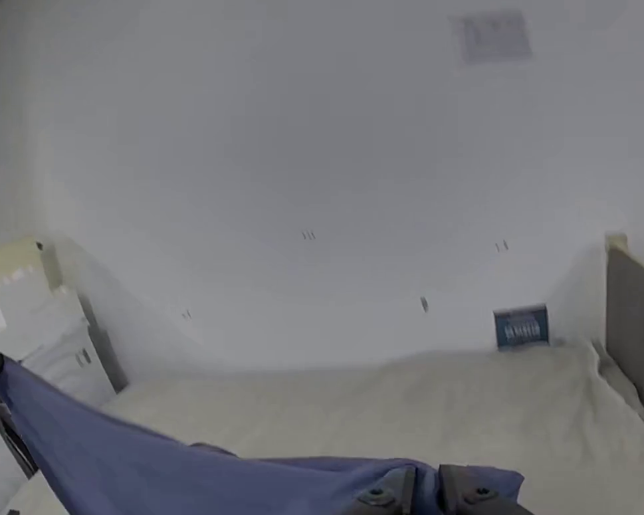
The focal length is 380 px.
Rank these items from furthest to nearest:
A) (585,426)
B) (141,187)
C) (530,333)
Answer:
(141,187), (530,333), (585,426)

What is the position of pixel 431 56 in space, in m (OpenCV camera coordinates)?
(0.284, -0.611, 1.007)

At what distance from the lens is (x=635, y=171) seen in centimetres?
85.1

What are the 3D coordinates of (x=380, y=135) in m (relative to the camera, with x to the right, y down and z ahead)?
(0.162, -0.375, 1.118)

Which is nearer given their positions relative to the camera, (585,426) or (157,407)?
(585,426)

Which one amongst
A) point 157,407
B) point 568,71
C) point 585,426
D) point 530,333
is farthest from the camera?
point 157,407

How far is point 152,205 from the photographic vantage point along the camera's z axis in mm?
1486

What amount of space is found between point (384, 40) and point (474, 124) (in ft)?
1.26

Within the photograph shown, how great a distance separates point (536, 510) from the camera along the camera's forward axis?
481mm

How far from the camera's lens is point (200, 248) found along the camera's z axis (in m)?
1.45

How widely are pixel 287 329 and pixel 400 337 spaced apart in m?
0.42

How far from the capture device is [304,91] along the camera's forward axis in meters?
1.17

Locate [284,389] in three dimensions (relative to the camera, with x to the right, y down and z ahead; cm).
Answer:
(-14.4, 44.5, 126.7)

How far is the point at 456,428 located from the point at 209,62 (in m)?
1.41

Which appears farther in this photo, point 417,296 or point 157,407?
point 157,407

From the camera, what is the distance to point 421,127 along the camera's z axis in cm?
107.1

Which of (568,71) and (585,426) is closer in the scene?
(585,426)

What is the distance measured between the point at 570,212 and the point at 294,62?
995 millimetres

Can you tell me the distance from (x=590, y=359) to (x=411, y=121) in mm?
871

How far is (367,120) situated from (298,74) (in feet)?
0.92

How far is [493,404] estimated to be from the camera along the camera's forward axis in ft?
2.70

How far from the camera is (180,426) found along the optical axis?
1.17 metres

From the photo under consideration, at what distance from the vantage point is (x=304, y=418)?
1041 millimetres
